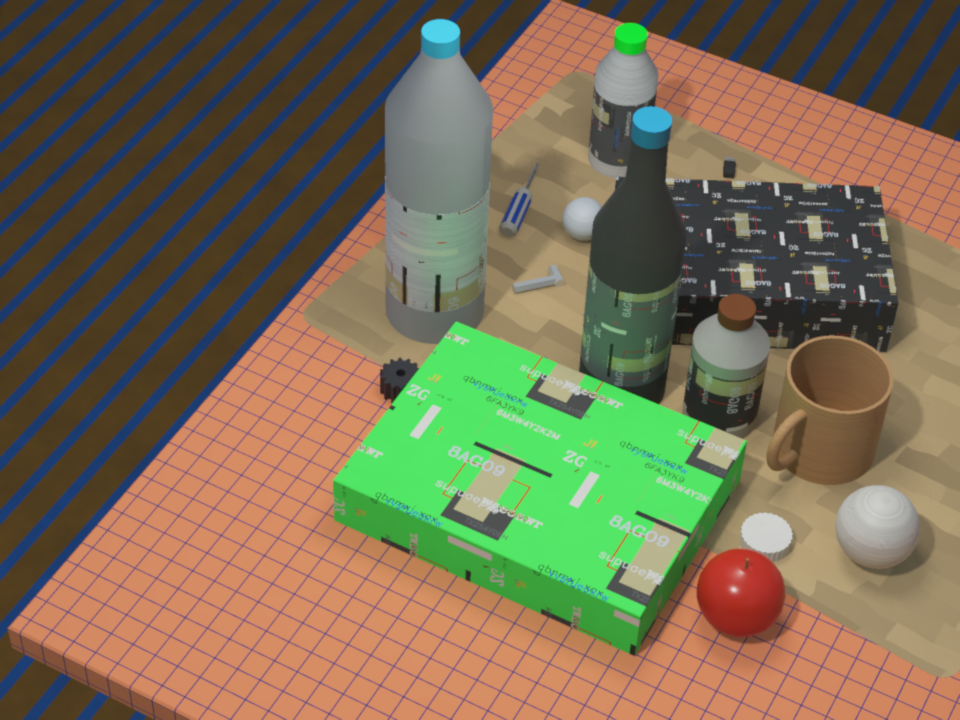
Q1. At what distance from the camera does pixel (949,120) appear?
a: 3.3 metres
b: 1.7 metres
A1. a

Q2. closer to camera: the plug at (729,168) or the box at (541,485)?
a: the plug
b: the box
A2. b

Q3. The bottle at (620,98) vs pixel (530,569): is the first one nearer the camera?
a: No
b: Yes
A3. a

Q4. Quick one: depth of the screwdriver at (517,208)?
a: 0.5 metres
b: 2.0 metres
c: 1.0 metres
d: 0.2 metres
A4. b

